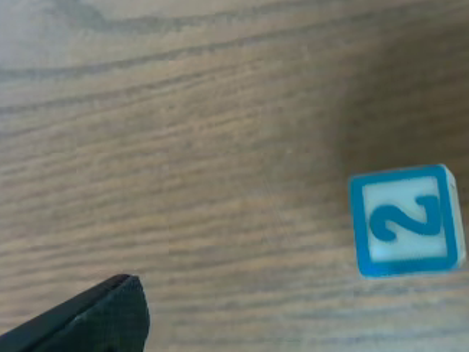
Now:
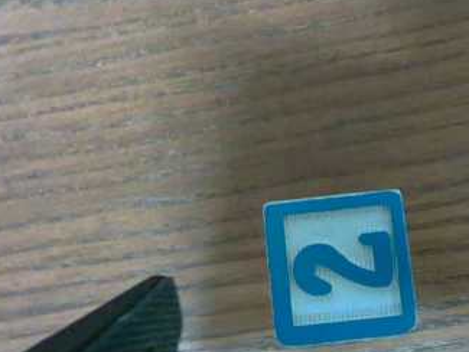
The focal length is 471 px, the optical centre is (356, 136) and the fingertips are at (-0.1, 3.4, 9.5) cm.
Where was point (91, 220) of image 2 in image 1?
[236, 202]
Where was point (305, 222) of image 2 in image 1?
[377, 189]
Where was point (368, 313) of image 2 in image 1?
[423, 255]
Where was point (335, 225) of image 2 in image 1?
[399, 191]
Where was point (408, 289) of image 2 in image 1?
[452, 238]
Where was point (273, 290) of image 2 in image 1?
[356, 238]
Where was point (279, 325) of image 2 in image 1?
[361, 262]
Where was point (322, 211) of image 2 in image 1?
[390, 181]
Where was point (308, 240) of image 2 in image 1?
[379, 202]
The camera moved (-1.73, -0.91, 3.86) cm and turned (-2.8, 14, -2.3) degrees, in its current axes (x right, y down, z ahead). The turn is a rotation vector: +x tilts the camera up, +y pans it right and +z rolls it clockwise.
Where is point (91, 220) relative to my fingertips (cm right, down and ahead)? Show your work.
Same point in image 1: (236, 202)
Lens distortion: small
Corrected for the turn = (236, 202) rotated by (2.8, -14, 2.3) degrees = (101, 176)
Disparity in y = 176 - 220 = -44 px
Pixels from centre = 176 - 136 = 40 px
Depth = (focal length * move down - pixels from centre * move ahead) / disparity = (471 * (-0.91) - 40 * 3.86) / (-44) = (-428.61 - 154.4) / (-44) = -583.01 / (-44) = 13.3 cm
Right of the camera = (x - centre x) * depth / focal length = (91 - 356) * 13.3 / 471 = -7.5 cm
Down from the camera = (y - centre y) * depth / focal length = (220 - 136) * 13.3 / 471 = 2.4 cm
Offset = (right, down, depth) - fingertips = (-7.5, 2.4, 13.3) - (-0.1, 3.4, 9.5) = (-7.4, -1.0, 3.8) cm
Would the fingertips close on that exact spot? no
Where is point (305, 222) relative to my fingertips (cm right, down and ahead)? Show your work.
Same point in image 1: (377, 189)
Lens distortion: small
Corrected for the turn = (377, 189) rotated by (2.8, -14, 2.3) degrees = (259, 165)
Disparity in y = 165 - 222 = -57 px
Pixels from centre = 165 - 136 = 29 px
Depth = (focal length * move down - pixels from centre * move ahead) / disparity = (471 * (-0.91) - 29 * 3.86) / (-57) = (-428.61 - 111.94) / (-57) = -540.55 / (-57) = 9.5 cm
Right of the camera = (x - centre x) * depth / focal length = (305 - 356) * 9.5 / 471 = -1.0 cm
Down from the camera = (y - centre y) * depth / focal length = (222 - 136) * 9.5 / 471 = 1.7 cm
Offset = (right, down, depth) - fingertips = (-1.0, 1.7, 9.5) - (-0.1, 3.4, 9.5) = (-0.9, -1.7, 0.0) cm
Would the fingertips close on that exact spot? maybe
